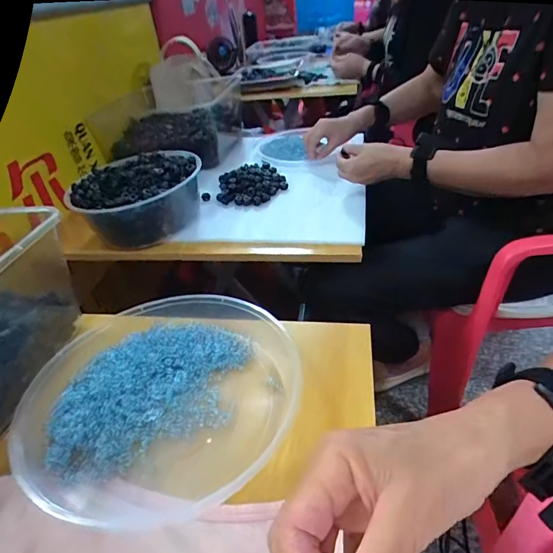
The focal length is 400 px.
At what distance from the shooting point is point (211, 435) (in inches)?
13.03

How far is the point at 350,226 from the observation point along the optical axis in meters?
0.698

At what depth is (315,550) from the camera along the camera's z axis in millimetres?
171

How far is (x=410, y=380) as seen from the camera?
95.6 cm

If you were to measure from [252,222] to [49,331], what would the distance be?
0.424 m

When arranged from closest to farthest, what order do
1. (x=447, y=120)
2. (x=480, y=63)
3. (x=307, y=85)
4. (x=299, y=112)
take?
1. (x=480, y=63)
2. (x=447, y=120)
3. (x=307, y=85)
4. (x=299, y=112)

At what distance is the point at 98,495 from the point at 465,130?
2.281 feet

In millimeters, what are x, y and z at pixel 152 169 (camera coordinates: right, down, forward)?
(-213, -183, 683)

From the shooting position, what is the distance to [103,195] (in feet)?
2.152

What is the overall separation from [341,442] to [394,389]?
824mm

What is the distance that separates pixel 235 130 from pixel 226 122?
0.397 feet

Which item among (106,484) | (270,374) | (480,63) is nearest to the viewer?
(106,484)

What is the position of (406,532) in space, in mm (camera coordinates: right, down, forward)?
(55, 109, 169)

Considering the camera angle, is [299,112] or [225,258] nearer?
[225,258]

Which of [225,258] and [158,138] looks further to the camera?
[158,138]

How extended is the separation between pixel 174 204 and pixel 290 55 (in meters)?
1.180

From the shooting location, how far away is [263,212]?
73.8cm

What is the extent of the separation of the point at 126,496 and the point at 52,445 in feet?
0.256

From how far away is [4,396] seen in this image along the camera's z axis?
1.100ft

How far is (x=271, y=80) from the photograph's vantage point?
4.603ft

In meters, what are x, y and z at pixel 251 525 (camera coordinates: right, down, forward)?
(-0.018, 0.173, 0.277)

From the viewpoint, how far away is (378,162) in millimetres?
658

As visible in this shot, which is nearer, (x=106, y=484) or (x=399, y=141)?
(x=106, y=484)
